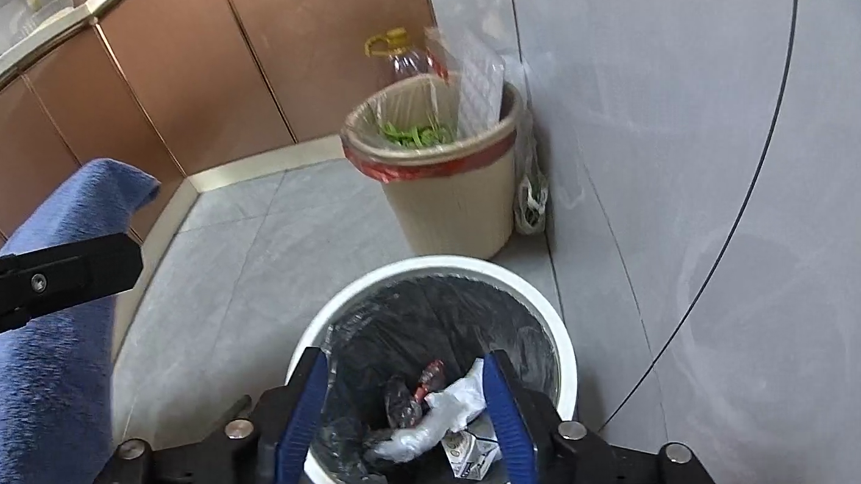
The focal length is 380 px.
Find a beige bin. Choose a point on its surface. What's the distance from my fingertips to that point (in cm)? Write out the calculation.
Where the fingertips would meet: pixel (408, 365), depth ≈ 12.9 cm
Beige bin: pixel (452, 196), depth ≈ 54.3 cm
Ahead = object depth − fingertip depth = 54.3 − 12.9 = 41.4 cm
Right of the fingertips ≈ 6.8 cm
Down from the fingertips ≈ -13.1 cm
Straight-line distance = √(ahead² + right² + down²) = √(41.4² + 6.8² + (-13.1)²) = 44.0 cm
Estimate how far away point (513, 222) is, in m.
0.661
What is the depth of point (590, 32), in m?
0.234
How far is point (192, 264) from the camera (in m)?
0.918
